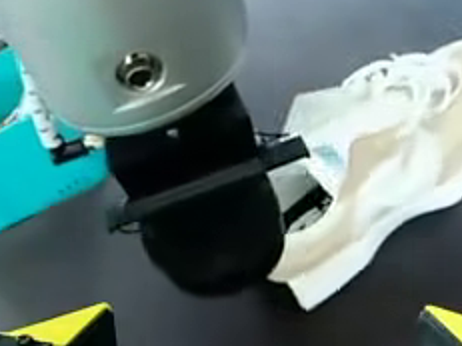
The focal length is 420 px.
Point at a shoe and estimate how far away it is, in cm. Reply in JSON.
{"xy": [405, 155], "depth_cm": 29.9}
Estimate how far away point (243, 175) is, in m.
0.20
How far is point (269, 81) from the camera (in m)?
0.61
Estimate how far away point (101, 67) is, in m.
0.12
